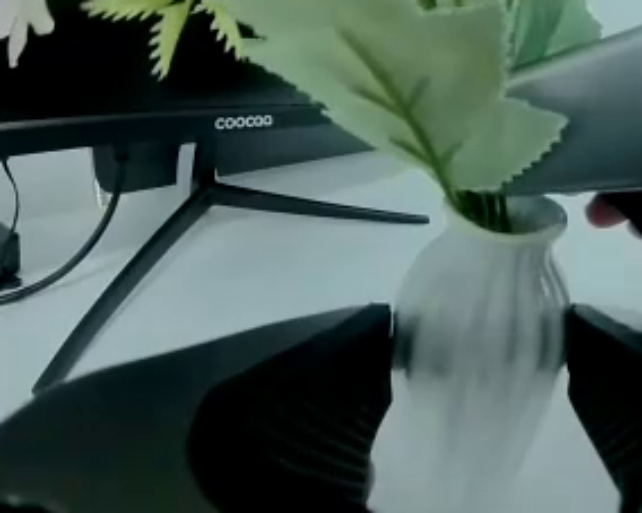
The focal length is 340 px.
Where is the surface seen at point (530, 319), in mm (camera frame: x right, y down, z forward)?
(49, 19, 76)

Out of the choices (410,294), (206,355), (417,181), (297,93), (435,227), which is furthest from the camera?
(417,181)

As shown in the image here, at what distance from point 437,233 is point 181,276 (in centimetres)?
22.2

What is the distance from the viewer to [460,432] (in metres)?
0.10

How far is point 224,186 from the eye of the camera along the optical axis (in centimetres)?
33.6

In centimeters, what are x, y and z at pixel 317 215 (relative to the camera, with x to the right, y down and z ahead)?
(-0.4, -3.9, 34.9)

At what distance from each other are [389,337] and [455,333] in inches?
0.94

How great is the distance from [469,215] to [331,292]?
0.19 meters

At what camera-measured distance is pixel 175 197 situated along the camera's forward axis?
35.3 centimetres

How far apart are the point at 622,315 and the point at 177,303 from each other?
0.813 ft

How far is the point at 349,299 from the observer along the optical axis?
9.95 inches

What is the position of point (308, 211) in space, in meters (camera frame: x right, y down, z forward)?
(-0.013, -0.043, 0.346)

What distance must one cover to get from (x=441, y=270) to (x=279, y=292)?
187 millimetres

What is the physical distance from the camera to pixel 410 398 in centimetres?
10.7

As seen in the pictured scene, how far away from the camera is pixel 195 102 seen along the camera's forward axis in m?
0.22

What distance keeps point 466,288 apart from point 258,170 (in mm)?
380

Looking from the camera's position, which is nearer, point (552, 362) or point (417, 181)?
point (552, 362)

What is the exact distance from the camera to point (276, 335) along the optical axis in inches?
3.31

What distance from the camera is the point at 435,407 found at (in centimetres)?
10.0

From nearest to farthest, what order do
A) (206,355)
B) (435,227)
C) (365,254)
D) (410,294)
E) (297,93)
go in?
(206,355) < (410,294) < (297,93) < (365,254) < (435,227)

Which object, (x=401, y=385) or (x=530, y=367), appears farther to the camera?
(x=401, y=385)

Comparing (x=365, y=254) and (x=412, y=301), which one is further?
(x=365, y=254)

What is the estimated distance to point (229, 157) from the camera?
387 mm
